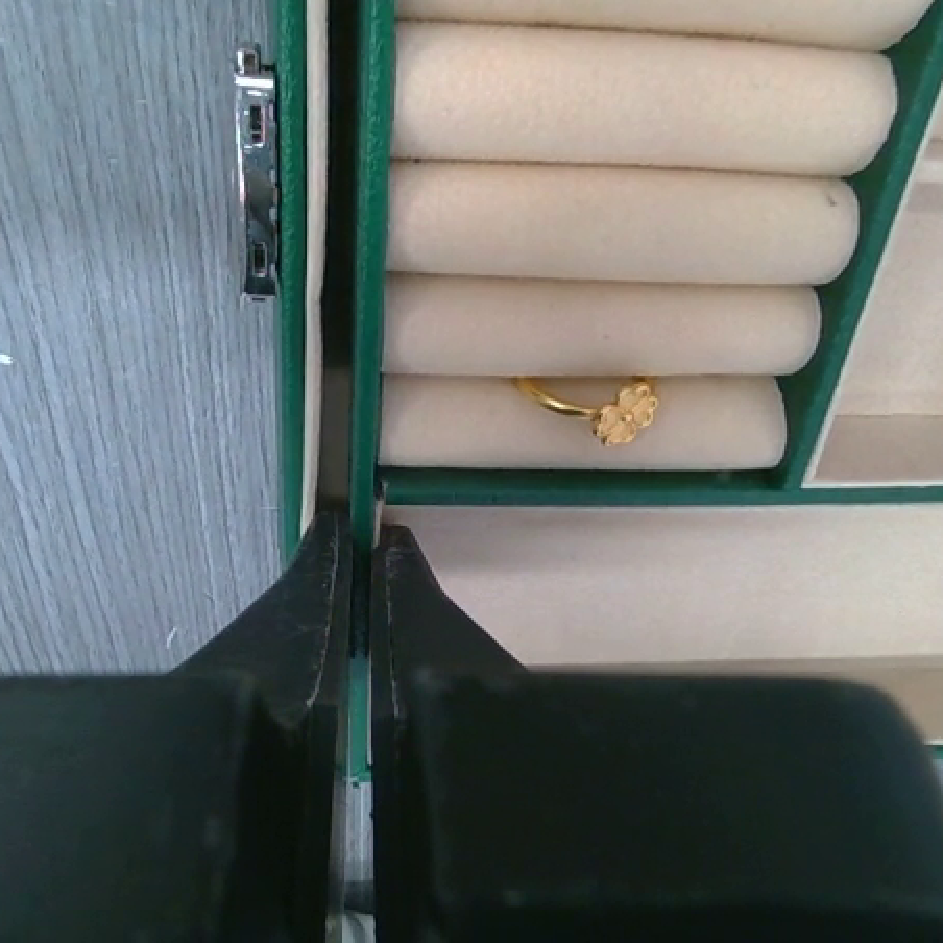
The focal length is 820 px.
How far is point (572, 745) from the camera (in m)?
0.033
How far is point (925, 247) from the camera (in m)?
0.156
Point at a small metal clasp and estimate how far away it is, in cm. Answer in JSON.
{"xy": [255, 82], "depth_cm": 11.0}
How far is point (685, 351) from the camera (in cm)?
13.7
